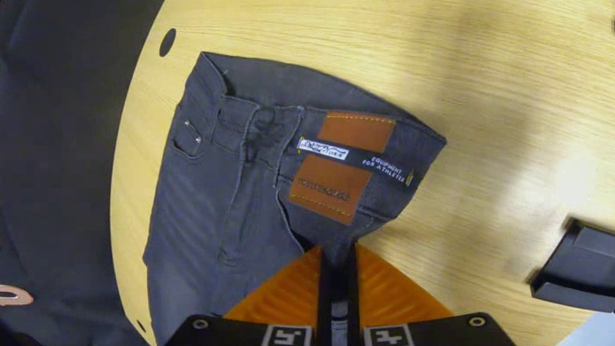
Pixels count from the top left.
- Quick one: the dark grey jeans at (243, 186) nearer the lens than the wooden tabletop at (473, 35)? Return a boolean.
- False
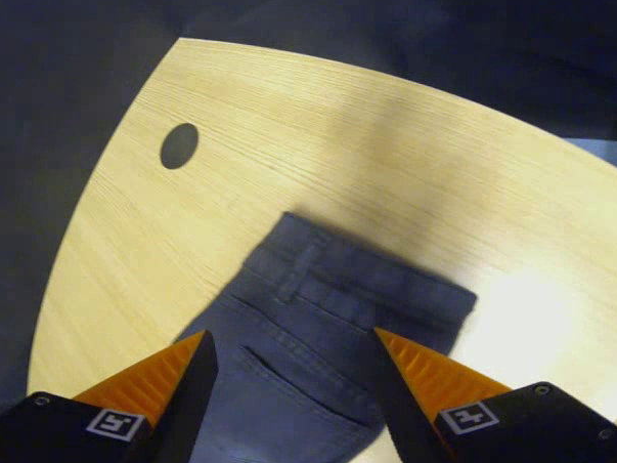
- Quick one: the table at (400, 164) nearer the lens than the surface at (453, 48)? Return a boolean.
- True
